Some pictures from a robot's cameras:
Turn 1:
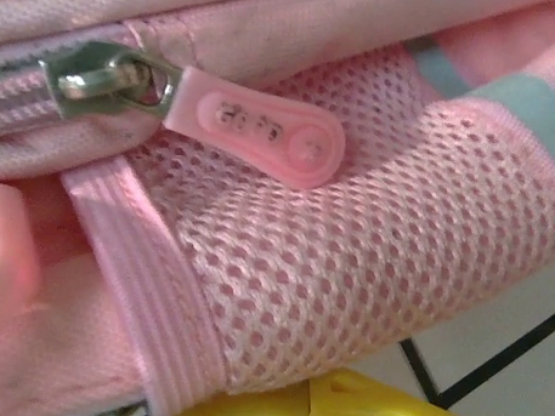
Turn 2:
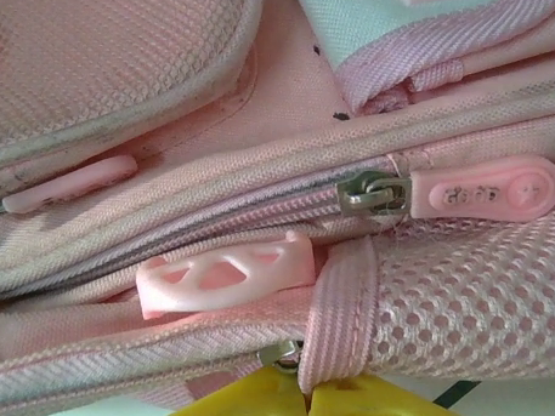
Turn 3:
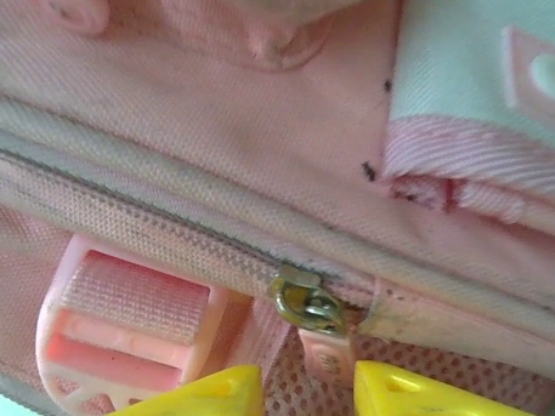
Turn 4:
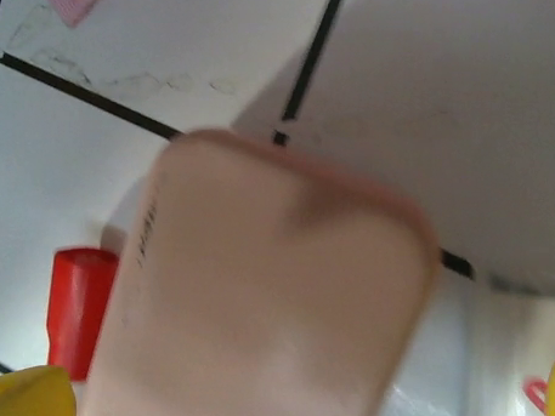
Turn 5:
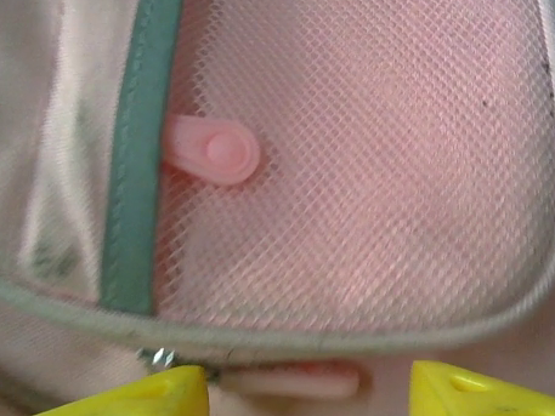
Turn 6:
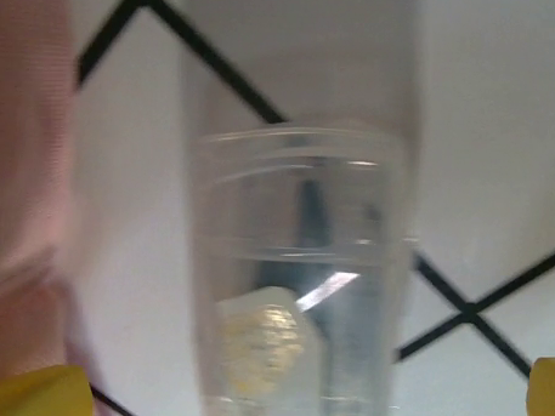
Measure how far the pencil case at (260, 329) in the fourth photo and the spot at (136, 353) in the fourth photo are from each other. Around 3.3 centimeters.
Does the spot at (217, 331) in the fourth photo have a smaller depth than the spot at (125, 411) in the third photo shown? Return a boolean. False
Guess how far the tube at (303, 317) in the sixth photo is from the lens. Around 10.7 centimeters.
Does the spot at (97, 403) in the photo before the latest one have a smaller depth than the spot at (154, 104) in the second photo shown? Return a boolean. True
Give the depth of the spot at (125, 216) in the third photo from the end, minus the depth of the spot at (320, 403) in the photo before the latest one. 4.8 centimeters.
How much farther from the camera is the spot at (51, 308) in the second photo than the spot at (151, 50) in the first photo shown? 4.0 centimeters.
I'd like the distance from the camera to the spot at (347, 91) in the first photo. Around 7.9 centimeters.
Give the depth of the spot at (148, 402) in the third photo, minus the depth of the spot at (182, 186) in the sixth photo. -3.4 centimeters.
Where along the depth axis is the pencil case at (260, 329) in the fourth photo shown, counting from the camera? Around 10.7 centimeters.
